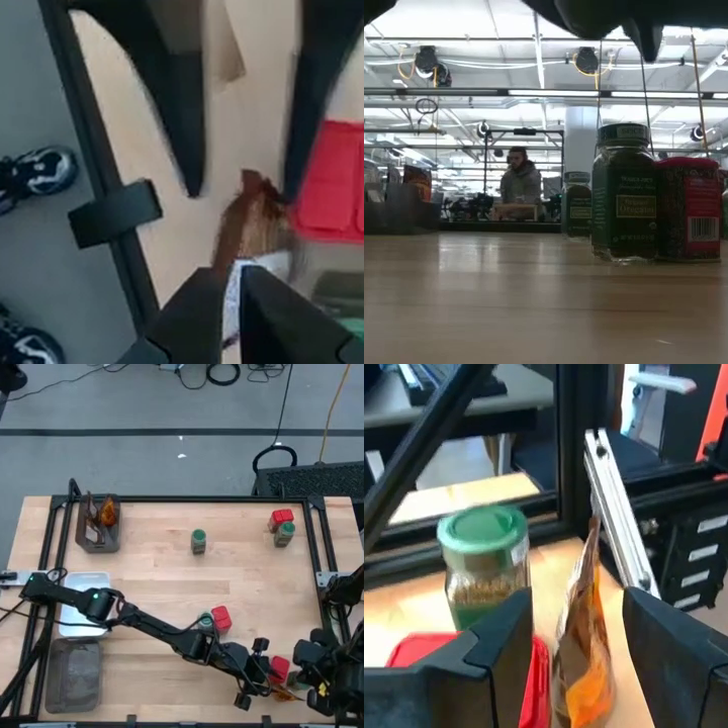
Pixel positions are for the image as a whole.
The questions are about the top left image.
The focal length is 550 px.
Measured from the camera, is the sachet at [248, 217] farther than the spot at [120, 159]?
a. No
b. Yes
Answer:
a.
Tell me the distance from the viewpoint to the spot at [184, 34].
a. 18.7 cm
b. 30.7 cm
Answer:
a.
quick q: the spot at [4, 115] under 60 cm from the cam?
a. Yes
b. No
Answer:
b.
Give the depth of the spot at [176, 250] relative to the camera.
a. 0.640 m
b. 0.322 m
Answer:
b.
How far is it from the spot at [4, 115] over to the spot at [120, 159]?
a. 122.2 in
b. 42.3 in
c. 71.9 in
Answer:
b.
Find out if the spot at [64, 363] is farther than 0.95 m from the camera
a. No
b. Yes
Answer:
b.
